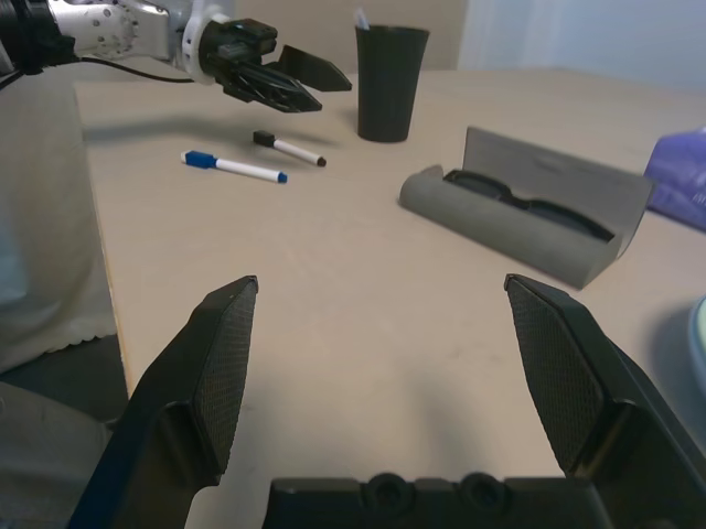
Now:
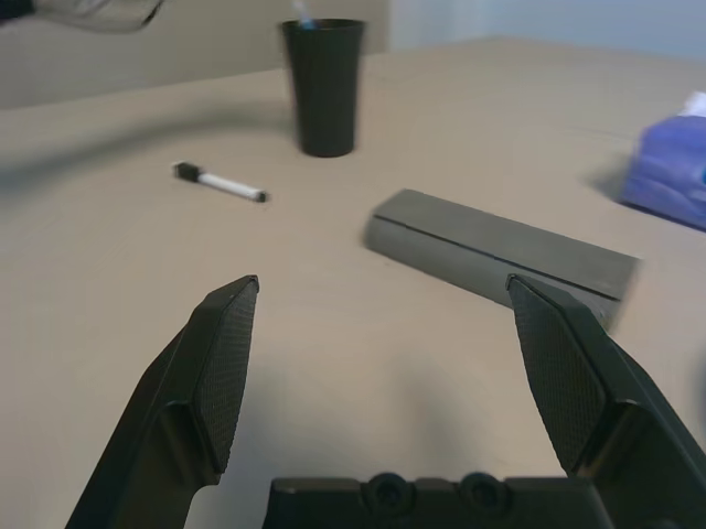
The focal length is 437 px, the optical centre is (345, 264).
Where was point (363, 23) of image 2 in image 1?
[428, 33]
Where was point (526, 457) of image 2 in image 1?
[494, 349]
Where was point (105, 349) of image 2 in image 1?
[189, 243]
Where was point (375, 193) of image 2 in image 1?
[416, 172]
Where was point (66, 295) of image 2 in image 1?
[163, 208]
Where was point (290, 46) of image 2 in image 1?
[362, 44]
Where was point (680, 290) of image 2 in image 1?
[663, 269]
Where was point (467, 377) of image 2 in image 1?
[461, 297]
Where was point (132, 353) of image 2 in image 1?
[209, 248]
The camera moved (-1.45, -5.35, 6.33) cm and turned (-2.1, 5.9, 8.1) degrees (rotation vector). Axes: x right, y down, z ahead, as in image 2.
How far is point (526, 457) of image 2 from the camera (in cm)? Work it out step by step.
Same point in image 1: (494, 349)
Lens distortion: small
Corrected for the turn = (494, 349) rotated by (2.1, -5.9, -8.1) degrees = (454, 312)
Disparity in y = 312 - 457 = -145 px
Pixels from centre = 312 - 264 = 48 px
Depth = (focal length * move down - pixels from centre * move ahead) / disparity = (437 * (-5.35) - 48 * 6.33) / (-145) = (-2337.95 - 303.84) / (-145) = -2641.79 / (-145) = 18.2 cm
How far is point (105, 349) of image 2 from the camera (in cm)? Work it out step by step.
Same point in image 1: (189, 243)
Lens distortion: small
Corrected for the turn = (189, 243) rotated by (2.1, -5.9, -8.1) degrees = (133, 252)
Disparity in y = 252 - 349 = -97 px
Pixels from centre = 252 - 264 = -12 px
Depth = (focal length * move down - pixels from centre * move ahead) / disparity = (437 * (-5.35) - (-12) * 6.33) / (-97) = (-2337.95 - (-75.96)) / (-97) = -2261.99 / (-97) = 23.3 cm
